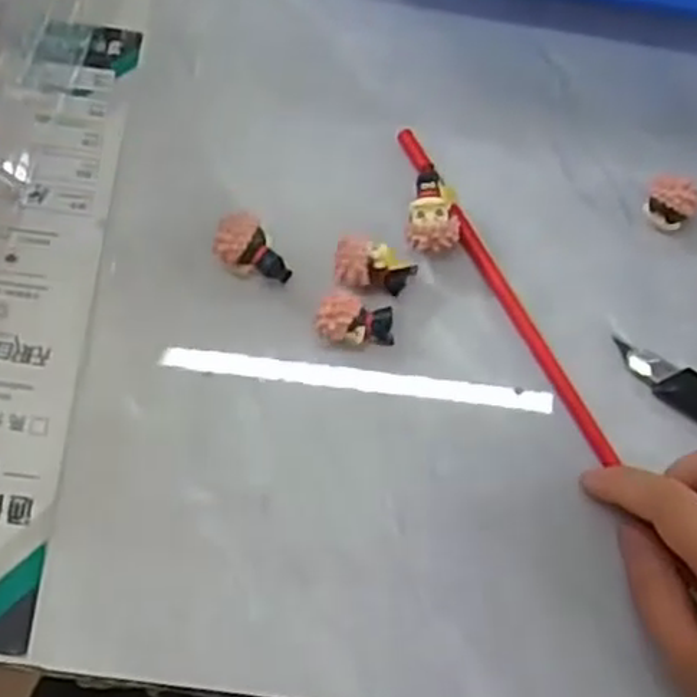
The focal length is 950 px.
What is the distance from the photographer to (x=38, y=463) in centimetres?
36.8

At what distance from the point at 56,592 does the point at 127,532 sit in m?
0.033

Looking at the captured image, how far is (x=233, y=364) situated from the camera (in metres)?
0.366

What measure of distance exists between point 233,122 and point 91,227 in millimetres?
70

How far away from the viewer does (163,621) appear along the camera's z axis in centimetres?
35.2

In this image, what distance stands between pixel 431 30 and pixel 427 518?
19.8 cm

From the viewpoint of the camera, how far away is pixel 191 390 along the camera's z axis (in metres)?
0.364

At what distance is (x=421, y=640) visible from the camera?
345mm

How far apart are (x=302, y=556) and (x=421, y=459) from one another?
58 millimetres

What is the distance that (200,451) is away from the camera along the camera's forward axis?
362mm

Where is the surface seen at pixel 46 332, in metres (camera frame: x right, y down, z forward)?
(-0.116, -0.006, 0.378)

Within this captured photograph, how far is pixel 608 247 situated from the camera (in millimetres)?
370

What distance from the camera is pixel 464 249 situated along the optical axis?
0.373 metres

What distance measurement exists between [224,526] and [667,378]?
0.176 meters

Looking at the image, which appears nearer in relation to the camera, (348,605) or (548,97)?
(348,605)

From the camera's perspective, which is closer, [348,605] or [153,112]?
[348,605]

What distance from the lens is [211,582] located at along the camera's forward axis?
355 millimetres

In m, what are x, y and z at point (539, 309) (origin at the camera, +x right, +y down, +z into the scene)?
(0.075, -0.015, 0.371)

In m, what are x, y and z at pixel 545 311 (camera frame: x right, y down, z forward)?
(0.077, -0.015, 0.371)

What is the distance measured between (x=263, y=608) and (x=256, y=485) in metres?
0.046
